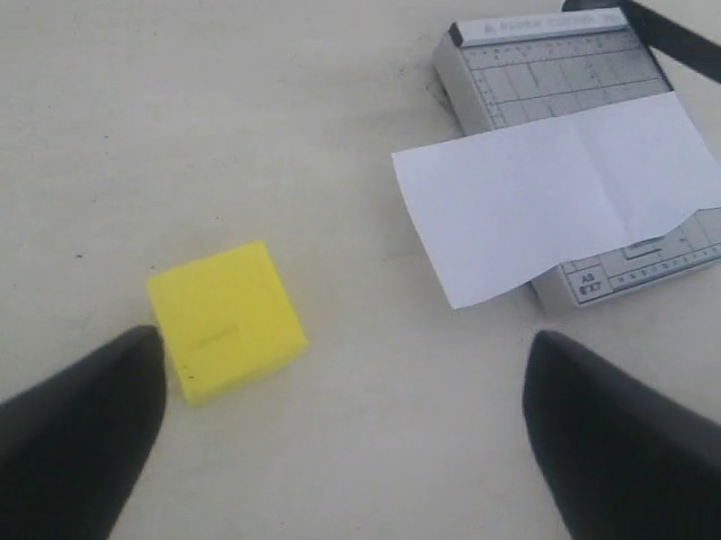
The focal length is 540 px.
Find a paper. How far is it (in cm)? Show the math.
Pixel: (509, 203)
Edge pixels: (539, 120), (588, 255)
Span in pixels = sqrt((588 - 539)^2 + (255 - 120)^2) = 144 px
Real span ≈ 10.6 cm
Depth = focal length * real span / span in pixels = 540 * 10.6 / 144 = 39.8 cm
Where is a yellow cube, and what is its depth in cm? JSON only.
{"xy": [231, 329], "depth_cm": 26.2}
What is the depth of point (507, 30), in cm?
41.6
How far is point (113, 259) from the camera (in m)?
0.32
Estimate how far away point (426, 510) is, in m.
0.31
